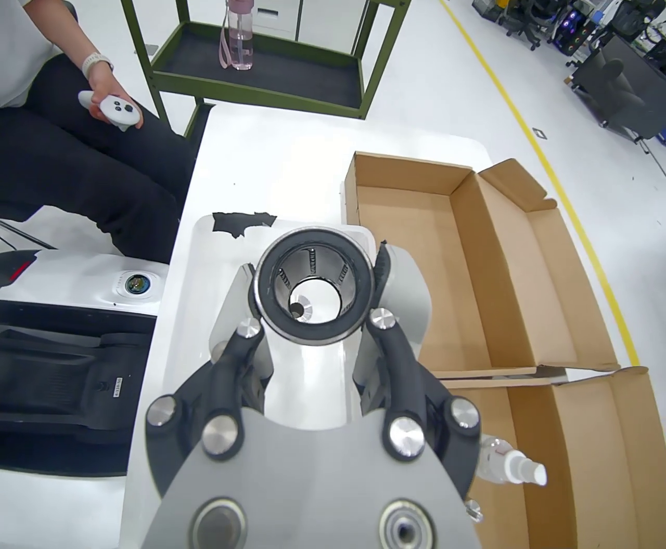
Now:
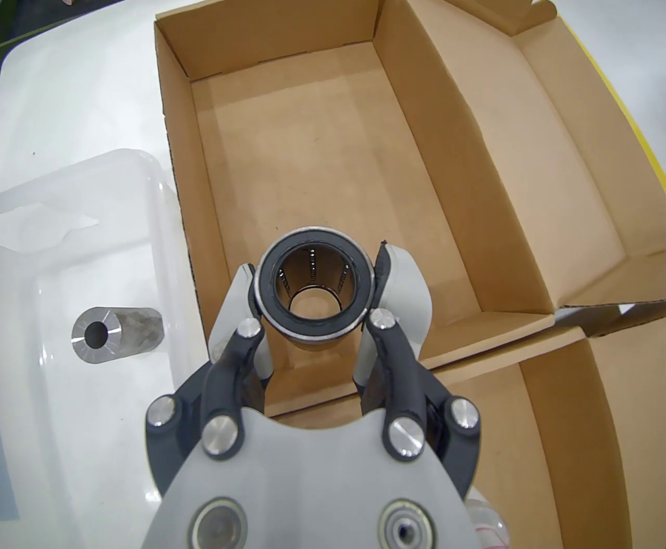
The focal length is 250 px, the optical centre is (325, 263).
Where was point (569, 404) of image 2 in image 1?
[538, 430]
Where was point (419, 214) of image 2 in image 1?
[462, 300]
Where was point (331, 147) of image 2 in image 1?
[419, 247]
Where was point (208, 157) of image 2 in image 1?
hidden
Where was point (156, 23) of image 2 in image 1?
[355, 154]
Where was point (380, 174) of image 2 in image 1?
[444, 271]
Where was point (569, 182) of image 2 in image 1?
[547, 306]
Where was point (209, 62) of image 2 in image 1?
[363, 179]
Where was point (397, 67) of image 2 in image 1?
[464, 217]
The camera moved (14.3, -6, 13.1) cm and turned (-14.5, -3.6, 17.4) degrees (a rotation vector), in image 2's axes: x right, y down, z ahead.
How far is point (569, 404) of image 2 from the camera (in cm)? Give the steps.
In image 1: (538, 430)
Lens distortion: too large to triangulate
Depth ≈ 16.2 cm
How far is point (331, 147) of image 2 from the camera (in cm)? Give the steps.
In image 1: (419, 247)
Lens distortion: small
Without the rotation = (419, 247) rotated by (14.5, 3.6, -17.4) degrees = (424, 147)
Parallax in x = 424 − 331 = 93 px
Pixels from centre = 424 − 325 = 99 px
Depth = (focal length × move right − pixels from centre × move ahead) ÷ parallax = (250 × 14.3 − 99 × 13.1) ÷ 93 = (3575 − 1296.9) ÷ 93 = 2278.1 ÷ 93 = 24.5 cm
